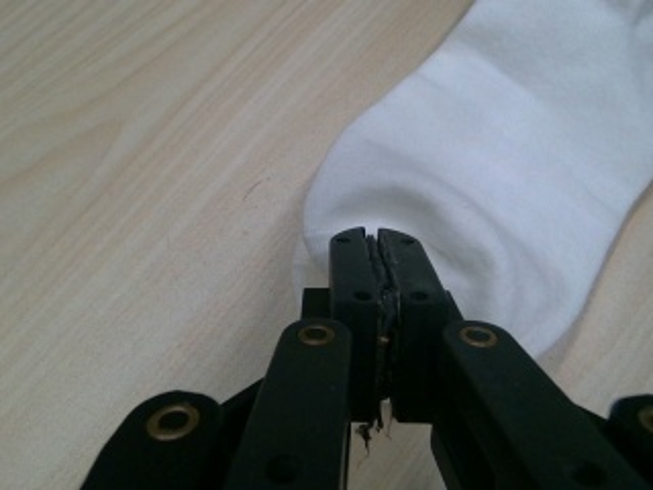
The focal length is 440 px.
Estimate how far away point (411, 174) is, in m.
0.113
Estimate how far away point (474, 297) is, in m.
0.100
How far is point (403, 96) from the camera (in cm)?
13.5
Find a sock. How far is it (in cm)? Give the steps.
Location: (505, 156)
Endpoints: (409, 76), (622, 225)
Size in pixels = √((622 - 409)² + (225 - 76)²) = 260 px
Actual size ≈ 7.8 cm
Depth = focal length × actual size / size in pixels = 440 × 7.8 / 260 = 13.2 cm
